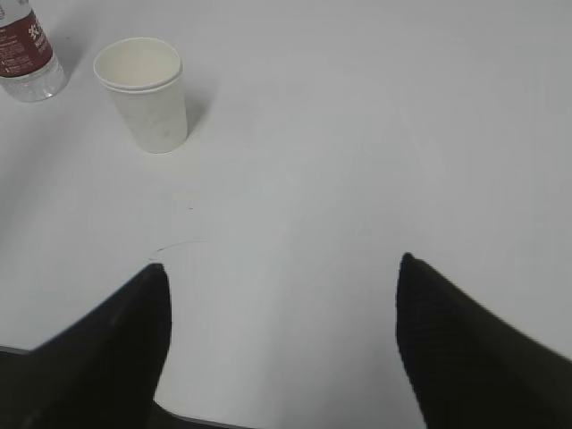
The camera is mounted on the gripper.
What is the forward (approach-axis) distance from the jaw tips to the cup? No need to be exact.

27cm

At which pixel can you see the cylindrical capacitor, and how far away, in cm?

I don't see the cylindrical capacitor anywhere in the frame.

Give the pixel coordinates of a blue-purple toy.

I'd need a view that shows the blue-purple toy, and this one doesn't.

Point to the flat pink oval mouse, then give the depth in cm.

I don't see any flat pink oval mouse in this image.

